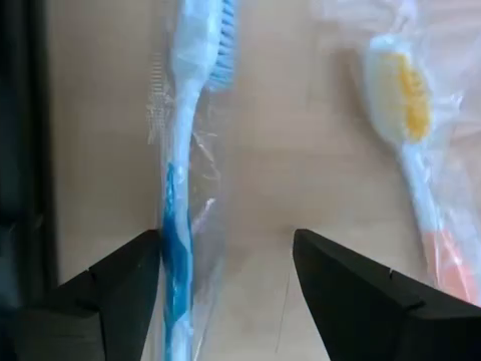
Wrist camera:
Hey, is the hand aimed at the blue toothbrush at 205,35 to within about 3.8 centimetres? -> no
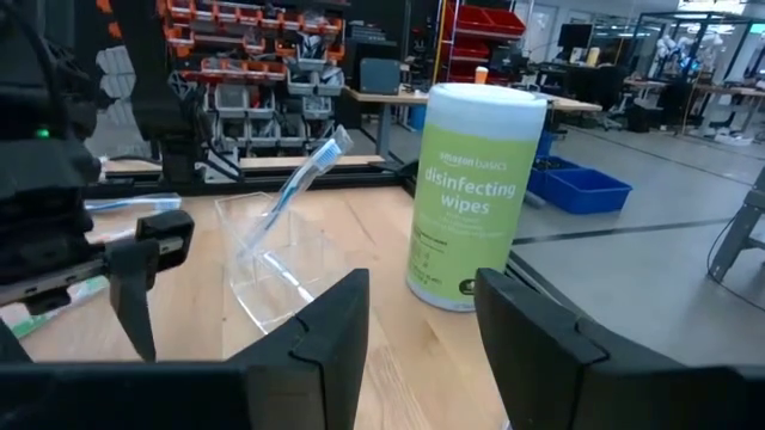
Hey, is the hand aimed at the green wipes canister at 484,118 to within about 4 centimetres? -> no
